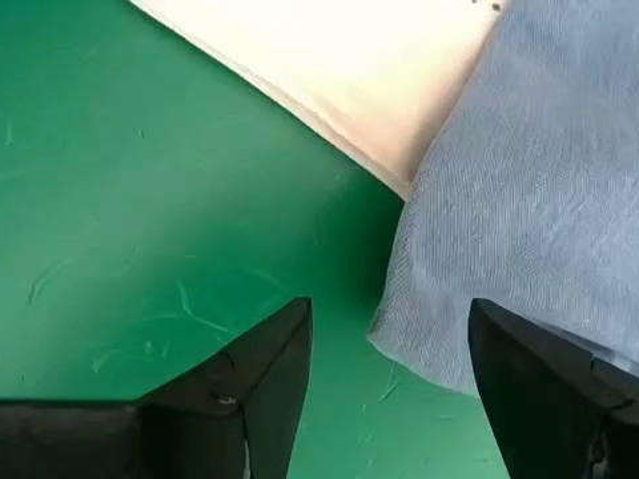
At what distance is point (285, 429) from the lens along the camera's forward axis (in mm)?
82

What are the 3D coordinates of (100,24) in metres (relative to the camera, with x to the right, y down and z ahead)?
(-0.069, -0.068, 0.138)

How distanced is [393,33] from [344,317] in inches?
4.20

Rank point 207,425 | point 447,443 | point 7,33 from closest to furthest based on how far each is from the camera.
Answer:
point 207,425
point 7,33
point 447,443

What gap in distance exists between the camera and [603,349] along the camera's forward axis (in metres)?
0.152

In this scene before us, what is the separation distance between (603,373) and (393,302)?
78mm

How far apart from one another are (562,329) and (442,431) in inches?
2.48

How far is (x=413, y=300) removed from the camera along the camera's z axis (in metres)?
0.140

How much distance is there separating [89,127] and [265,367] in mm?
109

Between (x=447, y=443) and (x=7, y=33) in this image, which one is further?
(x=447, y=443)

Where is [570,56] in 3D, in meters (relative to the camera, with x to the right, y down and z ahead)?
(0.098, -0.071, 0.163)

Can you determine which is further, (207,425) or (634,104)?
(634,104)

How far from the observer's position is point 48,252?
5.34 inches

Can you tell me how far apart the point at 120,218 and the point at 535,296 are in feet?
0.467

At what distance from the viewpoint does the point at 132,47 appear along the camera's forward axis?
5.52 inches

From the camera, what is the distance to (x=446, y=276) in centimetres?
14.2

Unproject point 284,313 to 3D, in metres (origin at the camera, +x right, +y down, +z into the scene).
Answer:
(-0.008, 0.016, 0.095)

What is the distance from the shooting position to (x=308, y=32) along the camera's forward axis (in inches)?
5.97

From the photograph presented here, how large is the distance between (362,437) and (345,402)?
0.63 inches

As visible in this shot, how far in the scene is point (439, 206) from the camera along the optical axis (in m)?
0.141

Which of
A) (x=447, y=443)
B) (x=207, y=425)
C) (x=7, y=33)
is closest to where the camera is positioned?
(x=207, y=425)

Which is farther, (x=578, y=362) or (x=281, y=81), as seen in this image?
(x=281, y=81)

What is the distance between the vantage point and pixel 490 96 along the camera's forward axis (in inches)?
6.03
